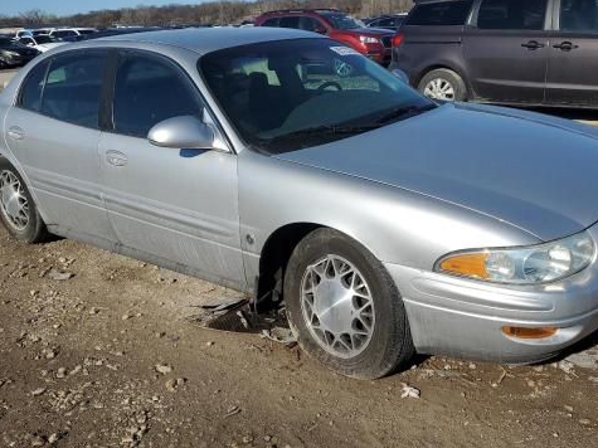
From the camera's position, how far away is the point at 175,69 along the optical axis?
12.1 ft

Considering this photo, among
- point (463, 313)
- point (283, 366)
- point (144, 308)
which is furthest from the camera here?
point (144, 308)

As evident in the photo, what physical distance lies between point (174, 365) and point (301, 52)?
202cm

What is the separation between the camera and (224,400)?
3.05m

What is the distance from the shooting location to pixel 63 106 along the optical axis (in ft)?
14.2

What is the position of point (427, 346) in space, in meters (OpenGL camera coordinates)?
(0.56, -0.53, -2.85)

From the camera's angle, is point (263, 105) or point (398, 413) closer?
point (398, 413)

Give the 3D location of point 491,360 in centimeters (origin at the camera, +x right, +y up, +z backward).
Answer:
(82, -58, -278)

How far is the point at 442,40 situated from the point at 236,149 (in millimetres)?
6299

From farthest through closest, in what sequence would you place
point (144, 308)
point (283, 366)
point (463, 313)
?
point (144, 308)
point (283, 366)
point (463, 313)

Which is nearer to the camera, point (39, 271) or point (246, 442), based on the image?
point (246, 442)

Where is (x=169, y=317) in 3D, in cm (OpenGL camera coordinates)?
(-76, -55, -389)

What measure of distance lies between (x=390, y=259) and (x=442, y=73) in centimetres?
666

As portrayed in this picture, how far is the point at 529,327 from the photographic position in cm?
261

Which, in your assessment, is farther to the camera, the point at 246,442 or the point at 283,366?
the point at 283,366

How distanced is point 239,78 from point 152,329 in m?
1.50

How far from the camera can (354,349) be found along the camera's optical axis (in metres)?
3.08

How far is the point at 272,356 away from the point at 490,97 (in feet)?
20.5

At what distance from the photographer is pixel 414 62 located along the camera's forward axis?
29.8 ft

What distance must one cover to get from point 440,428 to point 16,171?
11.7 feet

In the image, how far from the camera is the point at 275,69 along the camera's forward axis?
3809mm

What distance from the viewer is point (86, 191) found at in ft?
13.6

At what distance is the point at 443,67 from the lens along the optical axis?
29.1 ft
